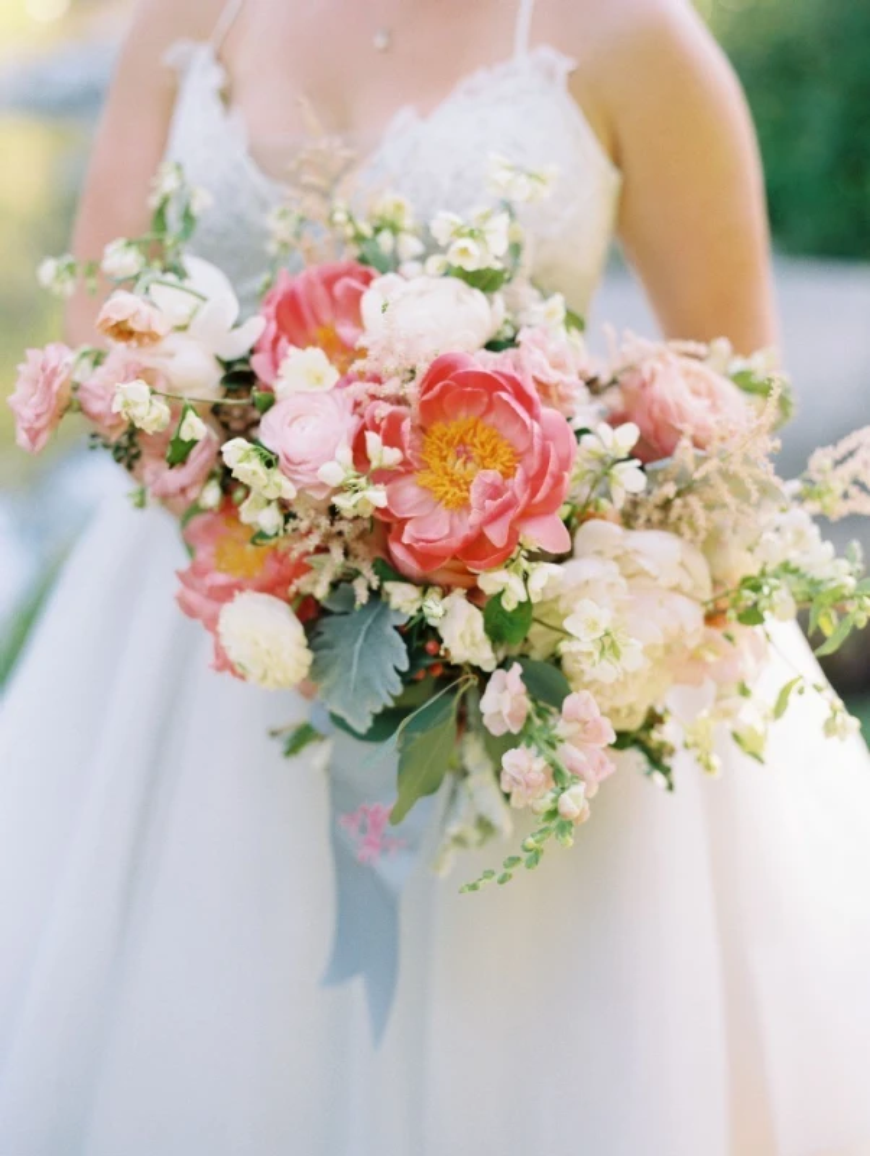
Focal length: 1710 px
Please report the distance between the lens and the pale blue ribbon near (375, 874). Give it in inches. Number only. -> 42.4
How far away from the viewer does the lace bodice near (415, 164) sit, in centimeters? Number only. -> 119.3
